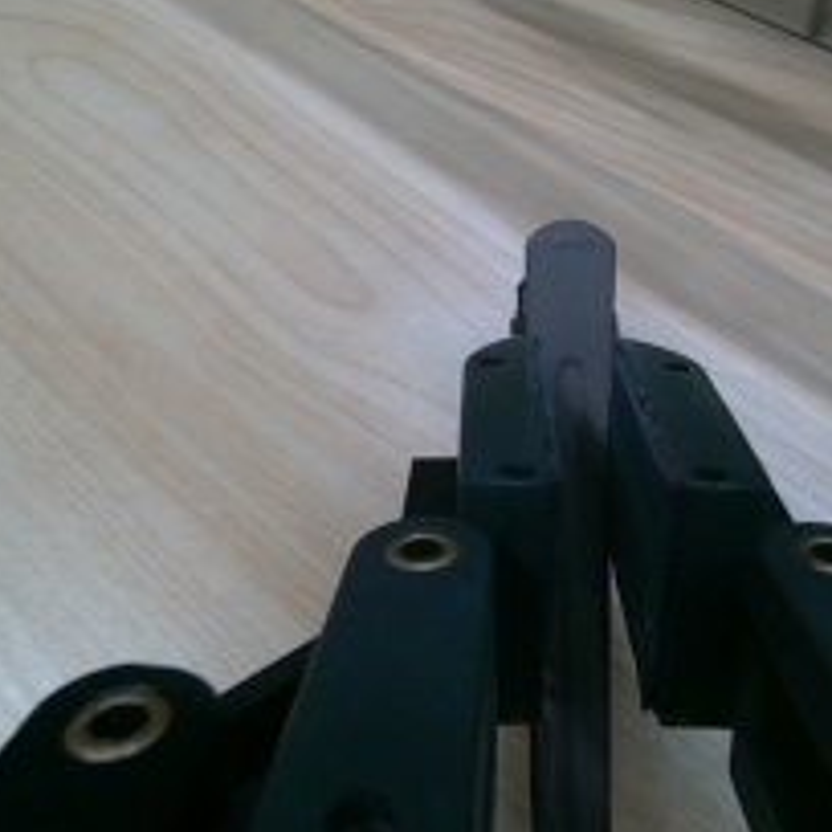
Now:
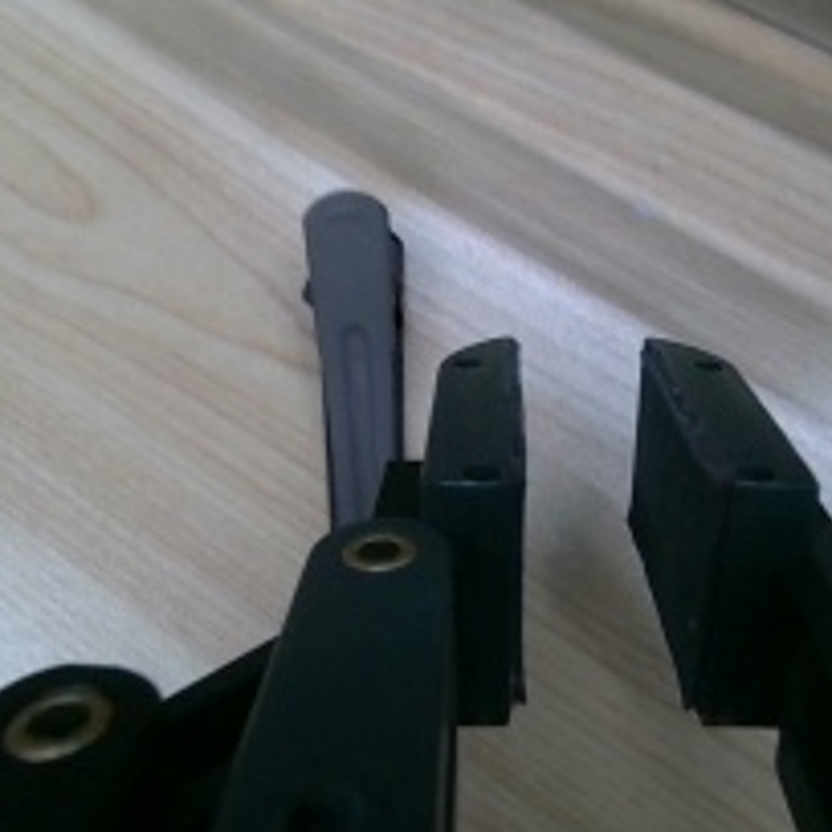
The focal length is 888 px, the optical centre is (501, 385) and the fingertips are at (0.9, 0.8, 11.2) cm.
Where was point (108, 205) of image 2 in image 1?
[381, 300]
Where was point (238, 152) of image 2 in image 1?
[509, 262]
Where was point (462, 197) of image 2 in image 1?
[733, 322]
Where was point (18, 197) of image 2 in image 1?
[298, 286]
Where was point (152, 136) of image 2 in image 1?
[428, 242]
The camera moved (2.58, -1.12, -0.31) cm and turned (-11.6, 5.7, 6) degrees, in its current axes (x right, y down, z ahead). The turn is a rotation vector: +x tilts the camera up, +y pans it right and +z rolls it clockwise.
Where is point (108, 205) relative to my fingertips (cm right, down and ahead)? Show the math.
Same point in image 1: (381, 300)
Lens distortion: small
Without the rotation = (381, 300) rotated by (11.6, -5.7, -6) degrees = (264, 128)
Disparity in x = 264 - 108 = 156 px
Pixels from centre = 264 - 501 = -237 px
Depth = (focal length · move right - pixels from centre · move ahead) / disparity = (888 · 2.58 - (-237) · (-0.31)) / 156 = (2291.04 - 73.47) / 156 = 2217.57 / 156 = 14.2 cm
Right of the camera = (x - centre x) · depth / focal length = (108 - 501) · 14.2 / 888 = -6.3 cm
Down from the camera = (y - centre y) · depth / focal length = (205 - 385) · 14.2 / 888 = -2.9 cm
From the fingertips = (right, down, depth) - fingertips = (-6.3, -2.9, 14.2) - (0.9, 0.8, 11.2) = (-7.2, -3.7, 3.0) cm
Between the fingers? no
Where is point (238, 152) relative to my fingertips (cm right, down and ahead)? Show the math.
Same point in image 1: (509, 262)
Lens distortion: small
Without the rotation = (509, 262) rotated by (11.6, -5.7, -6) degrees = (395, 74)
Disparity in x = 395 - 238 = 157 px
Pixels from centre = 395 - 501 = -106 px
Depth = (focal length · move right - pixels from centre · move ahead) / disparity = (888 · 2.58 - (-106) · (-0.31)) / 157 = (2291.04 - 32.86) / 157 = 2258.18 / 157 = 14.4 cm
Right of the camera = (x - centre x) · depth / focal length = (238 - 501) · 14.4 / 888 = -4.3 cm
Down from the camera = (y - centre y) · depth / focal length = (152 - 385) · 14.4 / 888 = -3.8 cm
From the fingertips = (right, down, depth) - fingertips = (-4.3, -3.8, 14.4) - (0.9, 0.8, 11.2) = (-5.2, -4.6, 3.2) cm
Between the fingers? no
